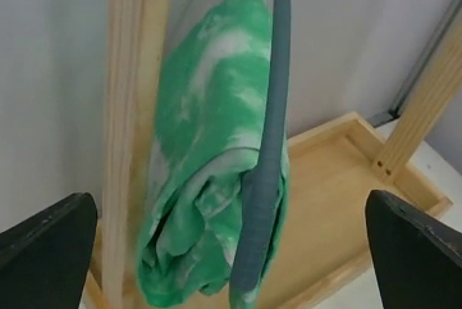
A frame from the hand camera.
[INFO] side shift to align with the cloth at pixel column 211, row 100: 13mm to the left
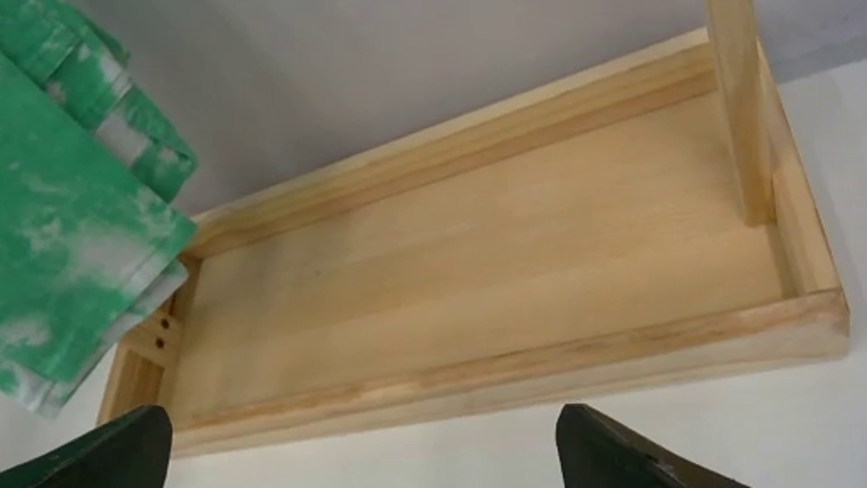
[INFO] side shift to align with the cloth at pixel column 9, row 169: 209mm to the left
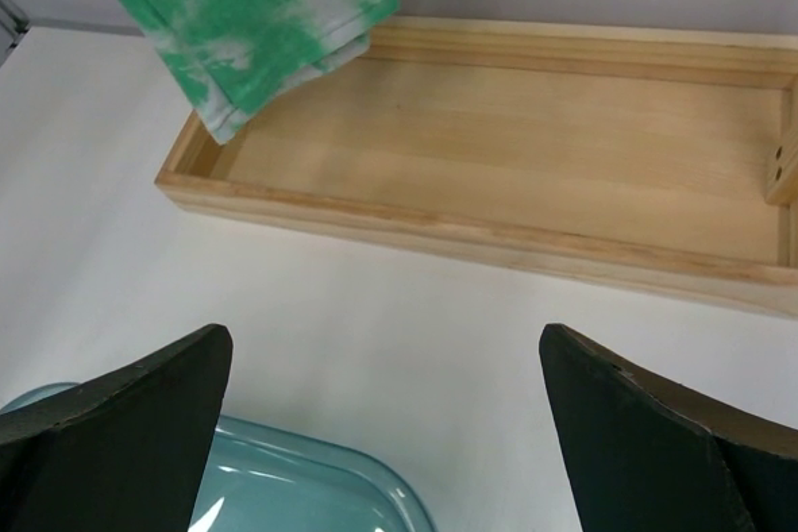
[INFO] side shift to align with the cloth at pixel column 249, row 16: 93mm to the left
